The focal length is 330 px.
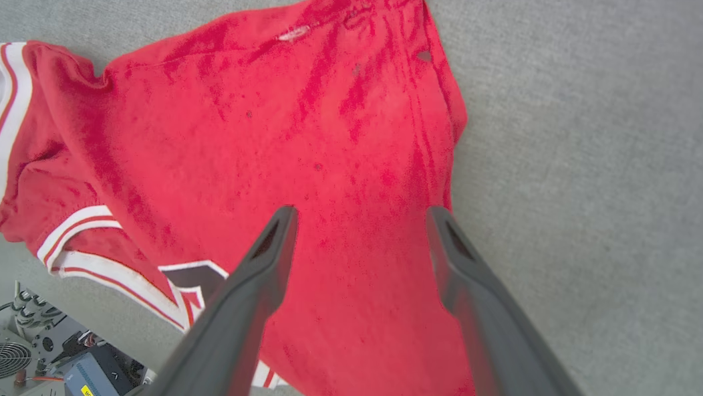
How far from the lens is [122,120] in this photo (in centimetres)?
21.6

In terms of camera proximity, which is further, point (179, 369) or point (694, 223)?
point (694, 223)

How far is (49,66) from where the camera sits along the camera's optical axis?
0.641ft

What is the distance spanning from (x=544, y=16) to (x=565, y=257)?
0.435ft

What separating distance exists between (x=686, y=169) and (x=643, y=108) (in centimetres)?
4.0

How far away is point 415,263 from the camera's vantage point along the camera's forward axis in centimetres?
18.4

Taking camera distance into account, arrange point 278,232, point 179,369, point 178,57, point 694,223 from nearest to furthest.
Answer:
point 179,369, point 278,232, point 694,223, point 178,57

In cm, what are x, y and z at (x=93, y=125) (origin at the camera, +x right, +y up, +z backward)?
(-16.9, 4.8, -21.1)

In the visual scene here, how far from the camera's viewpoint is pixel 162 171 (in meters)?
0.207

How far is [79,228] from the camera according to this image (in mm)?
227

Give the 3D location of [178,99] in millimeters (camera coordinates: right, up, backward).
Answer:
(-110, 63, -208)

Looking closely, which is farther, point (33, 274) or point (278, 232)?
point (33, 274)

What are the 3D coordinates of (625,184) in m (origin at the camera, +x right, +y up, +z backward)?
(0.146, 0.007, -0.167)

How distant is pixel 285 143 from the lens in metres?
0.193

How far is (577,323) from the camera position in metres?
0.174

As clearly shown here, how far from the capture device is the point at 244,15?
7.56 inches

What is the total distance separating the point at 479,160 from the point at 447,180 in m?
0.021

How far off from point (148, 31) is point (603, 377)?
1.150 feet

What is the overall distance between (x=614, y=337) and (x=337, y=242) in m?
0.162

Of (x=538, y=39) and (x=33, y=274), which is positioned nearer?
(x=538, y=39)

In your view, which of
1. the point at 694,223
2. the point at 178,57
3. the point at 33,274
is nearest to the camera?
the point at 694,223

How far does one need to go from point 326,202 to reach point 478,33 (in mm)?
128

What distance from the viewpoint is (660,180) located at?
16.4cm
